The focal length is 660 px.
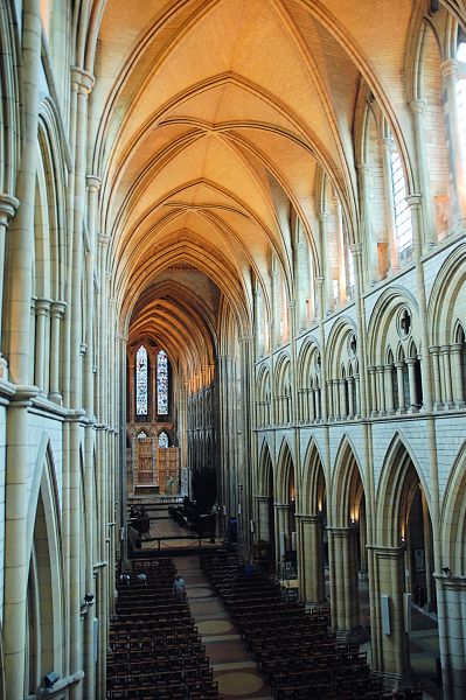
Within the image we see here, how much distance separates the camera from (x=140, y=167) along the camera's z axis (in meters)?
26.1

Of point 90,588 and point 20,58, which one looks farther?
point 90,588

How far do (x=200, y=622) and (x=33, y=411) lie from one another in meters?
20.7

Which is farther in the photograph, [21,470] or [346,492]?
[346,492]

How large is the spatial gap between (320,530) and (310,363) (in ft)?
22.3

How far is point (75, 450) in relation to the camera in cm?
1016

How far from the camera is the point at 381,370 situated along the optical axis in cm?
1986

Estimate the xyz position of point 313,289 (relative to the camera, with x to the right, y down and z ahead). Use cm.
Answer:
(323, -241, 2650)

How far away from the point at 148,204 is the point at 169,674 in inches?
777

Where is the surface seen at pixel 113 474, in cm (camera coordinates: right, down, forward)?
(-543, 566, 3011)

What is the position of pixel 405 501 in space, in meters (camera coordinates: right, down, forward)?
(5.07, 4.44, 19.41)

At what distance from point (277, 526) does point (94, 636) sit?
66.0 ft

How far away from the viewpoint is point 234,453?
143 ft

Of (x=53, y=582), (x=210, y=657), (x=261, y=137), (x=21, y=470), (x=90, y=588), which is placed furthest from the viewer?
(x=261, y=137)

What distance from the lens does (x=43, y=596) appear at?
29.3 ft

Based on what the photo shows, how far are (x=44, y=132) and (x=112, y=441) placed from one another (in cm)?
2138

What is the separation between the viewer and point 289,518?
31.6m

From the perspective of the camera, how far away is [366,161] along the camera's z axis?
2130 centimetres

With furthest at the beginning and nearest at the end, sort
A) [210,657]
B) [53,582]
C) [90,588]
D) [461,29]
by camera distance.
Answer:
[210,657]
[461,29]
[90,588]
[53,582]

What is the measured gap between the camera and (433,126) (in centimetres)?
1773

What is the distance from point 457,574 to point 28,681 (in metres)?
10.7

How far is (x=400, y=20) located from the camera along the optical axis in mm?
17531

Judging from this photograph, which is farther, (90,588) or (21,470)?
(90,588)
